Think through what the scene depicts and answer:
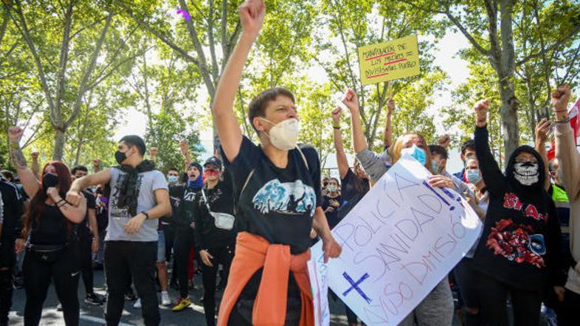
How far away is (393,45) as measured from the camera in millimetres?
4643

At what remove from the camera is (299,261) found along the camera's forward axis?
1824 millimetres

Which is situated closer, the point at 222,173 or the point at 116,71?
the point at 222,173

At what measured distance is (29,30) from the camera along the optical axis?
11.4 metres

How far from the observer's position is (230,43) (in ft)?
29.8

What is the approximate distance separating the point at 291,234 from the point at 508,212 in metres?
2.18

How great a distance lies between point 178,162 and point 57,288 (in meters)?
19.4

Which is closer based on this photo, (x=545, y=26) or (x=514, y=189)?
(x=514, y=189)

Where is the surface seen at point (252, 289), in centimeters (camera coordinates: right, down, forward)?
(-18, 61, 175)

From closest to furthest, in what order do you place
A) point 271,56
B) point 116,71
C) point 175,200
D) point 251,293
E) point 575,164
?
point 251,293 → point 575,164 → point 175,200 → point 271,56 → point 116,71

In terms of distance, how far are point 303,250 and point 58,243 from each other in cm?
327

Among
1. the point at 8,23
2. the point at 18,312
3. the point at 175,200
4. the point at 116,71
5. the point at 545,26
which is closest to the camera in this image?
the point at 18,312

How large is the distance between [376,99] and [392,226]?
15.8 metres

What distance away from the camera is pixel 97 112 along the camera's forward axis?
28.0 m

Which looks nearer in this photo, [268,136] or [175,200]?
[268,136]

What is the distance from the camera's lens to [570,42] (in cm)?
1498

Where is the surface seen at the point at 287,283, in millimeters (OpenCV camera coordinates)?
(-12, 580, 1756)

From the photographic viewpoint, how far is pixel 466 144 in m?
5.09

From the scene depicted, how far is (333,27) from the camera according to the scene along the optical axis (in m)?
15.8

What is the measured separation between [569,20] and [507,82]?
9.42ft

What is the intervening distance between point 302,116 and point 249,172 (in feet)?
98.8

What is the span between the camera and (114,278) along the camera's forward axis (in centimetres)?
380

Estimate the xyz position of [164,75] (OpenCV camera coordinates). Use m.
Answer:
(-8.52, -5.92, 24.65)
